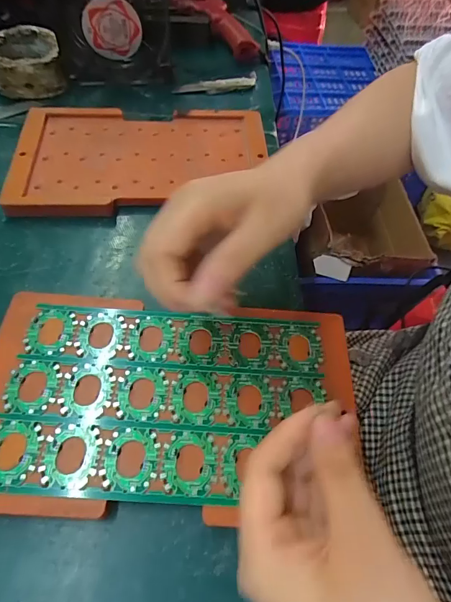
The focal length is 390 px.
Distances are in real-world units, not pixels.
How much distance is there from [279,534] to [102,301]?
7.63 inches

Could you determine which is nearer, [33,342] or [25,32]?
[33,342]

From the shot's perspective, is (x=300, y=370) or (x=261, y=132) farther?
(x=261, y=132)

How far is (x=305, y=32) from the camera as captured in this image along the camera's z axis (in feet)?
4.339

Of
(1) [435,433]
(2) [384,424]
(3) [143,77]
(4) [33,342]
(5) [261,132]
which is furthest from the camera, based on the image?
(3) [143,77]

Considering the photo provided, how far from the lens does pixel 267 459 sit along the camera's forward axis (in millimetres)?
175

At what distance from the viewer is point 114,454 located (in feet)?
0.744

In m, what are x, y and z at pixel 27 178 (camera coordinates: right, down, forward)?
(-0.177, -0.110, 0.349)

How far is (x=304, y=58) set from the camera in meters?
1.203

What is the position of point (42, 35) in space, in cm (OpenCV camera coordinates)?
(-20.8, -30.0, 44.2)

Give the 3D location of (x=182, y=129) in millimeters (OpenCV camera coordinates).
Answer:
(-44, -177, 402)

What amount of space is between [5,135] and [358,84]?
3.550 ft

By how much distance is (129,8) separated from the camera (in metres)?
0.394

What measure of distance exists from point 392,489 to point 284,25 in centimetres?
143.1

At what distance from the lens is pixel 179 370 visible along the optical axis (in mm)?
258

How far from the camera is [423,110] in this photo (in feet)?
0.983

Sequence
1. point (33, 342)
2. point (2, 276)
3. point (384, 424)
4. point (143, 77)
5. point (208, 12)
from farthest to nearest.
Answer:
point (208, 12) > point (143, 77) > point (384, 424) > point (2, 276) > point (33, 342)

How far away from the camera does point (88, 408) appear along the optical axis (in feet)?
0.788

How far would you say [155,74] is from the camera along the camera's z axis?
17.75 inches

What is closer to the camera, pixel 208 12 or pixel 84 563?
pixel 84 563

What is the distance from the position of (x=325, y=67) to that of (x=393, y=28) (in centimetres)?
20.3

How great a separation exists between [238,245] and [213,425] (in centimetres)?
11.3

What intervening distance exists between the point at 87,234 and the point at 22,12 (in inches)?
15.70
